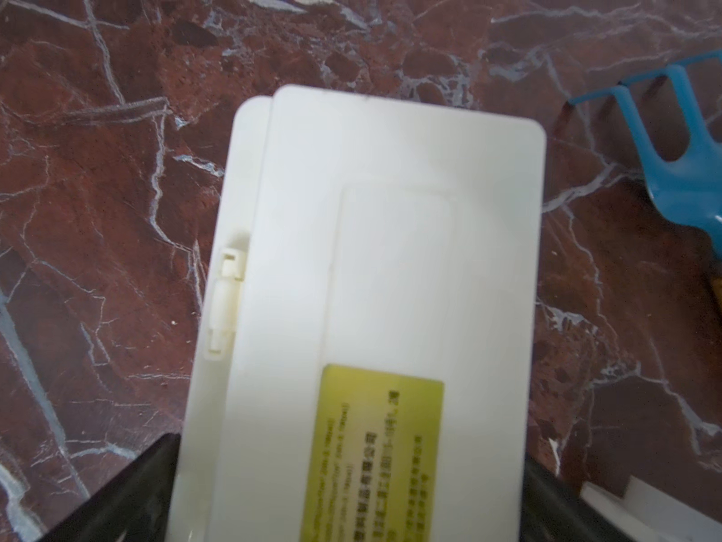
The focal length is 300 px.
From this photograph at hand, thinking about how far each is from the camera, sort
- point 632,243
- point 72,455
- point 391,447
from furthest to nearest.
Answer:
1. point 632,243
2. point 72,455
3. point 391,447

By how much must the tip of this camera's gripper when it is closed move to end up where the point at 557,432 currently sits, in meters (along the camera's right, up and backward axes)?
(0.113, -0.029, -0.078)

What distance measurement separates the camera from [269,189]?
77 mm

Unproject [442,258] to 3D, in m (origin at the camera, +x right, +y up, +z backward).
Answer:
(0.020, 0.003, -0.080)

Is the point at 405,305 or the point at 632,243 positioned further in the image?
the point at 632,243

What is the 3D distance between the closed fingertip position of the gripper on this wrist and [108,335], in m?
0.138

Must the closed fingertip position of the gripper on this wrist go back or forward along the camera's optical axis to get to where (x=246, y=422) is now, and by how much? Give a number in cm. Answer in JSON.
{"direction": "back", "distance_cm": 2.5}

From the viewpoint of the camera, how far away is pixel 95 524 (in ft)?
0.188

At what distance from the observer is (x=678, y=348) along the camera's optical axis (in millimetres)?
186

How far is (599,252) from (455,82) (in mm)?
123

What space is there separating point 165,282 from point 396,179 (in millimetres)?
140

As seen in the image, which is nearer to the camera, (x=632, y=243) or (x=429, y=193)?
(x=429, y=193)

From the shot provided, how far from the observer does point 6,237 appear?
0.147m

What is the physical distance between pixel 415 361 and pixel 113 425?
0.166 meters

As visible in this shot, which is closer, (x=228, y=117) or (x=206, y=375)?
(x=206, y=375)

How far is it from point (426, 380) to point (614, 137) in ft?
0.668

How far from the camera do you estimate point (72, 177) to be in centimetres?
15.4

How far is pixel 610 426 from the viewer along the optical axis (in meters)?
0.176

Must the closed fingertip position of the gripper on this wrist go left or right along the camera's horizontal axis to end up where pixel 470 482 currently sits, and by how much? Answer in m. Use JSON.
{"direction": "right", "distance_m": 0.034}

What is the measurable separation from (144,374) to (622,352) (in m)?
0.258

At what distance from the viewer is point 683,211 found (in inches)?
6.88

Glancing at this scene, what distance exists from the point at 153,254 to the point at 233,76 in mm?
106

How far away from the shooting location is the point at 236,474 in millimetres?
68

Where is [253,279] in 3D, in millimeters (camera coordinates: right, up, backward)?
(-27, -2, -74)

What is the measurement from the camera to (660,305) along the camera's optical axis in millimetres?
187

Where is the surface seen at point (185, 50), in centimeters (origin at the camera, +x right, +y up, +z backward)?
(-10.4, 12.0, -17.0)

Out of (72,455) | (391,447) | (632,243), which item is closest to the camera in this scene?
(391,447)
